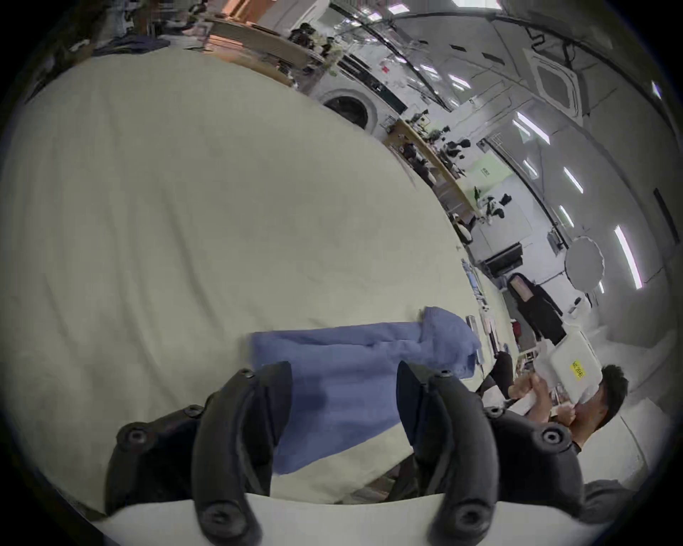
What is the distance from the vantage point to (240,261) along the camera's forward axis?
0.177 m

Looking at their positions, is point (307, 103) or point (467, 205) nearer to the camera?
point (307, 103)

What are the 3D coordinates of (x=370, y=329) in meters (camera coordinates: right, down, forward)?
(0.036, 0.069, 0.241)

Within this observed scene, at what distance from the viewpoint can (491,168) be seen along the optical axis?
3743 mm

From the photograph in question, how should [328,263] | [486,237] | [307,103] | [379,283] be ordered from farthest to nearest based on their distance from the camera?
[486,237] > [307,103] > [379,283] > [328,263]

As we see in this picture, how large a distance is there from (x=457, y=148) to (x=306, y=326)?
4.729 m

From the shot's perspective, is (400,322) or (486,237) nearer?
(400,322)

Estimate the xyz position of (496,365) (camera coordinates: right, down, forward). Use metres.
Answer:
(0.691, 0.411, 0.675)

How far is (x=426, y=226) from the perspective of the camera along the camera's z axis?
64.5 cm

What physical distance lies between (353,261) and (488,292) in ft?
6.684

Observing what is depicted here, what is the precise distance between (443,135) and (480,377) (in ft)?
18.975

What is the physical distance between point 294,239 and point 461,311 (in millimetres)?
543

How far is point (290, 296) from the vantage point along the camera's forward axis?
0.197m

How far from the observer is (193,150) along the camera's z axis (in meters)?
0.183

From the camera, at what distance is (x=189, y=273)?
0.139 metres

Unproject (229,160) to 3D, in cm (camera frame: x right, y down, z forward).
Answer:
(-15.1, -15.2, 21.7)

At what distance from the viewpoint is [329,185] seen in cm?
34.7

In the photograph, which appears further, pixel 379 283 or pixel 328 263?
pixel 379 283

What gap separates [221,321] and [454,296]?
0.585 m

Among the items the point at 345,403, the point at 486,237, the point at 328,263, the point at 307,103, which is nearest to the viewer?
the point at 345,403

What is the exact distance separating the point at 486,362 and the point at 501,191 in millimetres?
4846

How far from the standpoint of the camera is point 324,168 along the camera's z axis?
368 millimetres

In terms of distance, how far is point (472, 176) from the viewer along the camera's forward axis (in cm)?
409.8
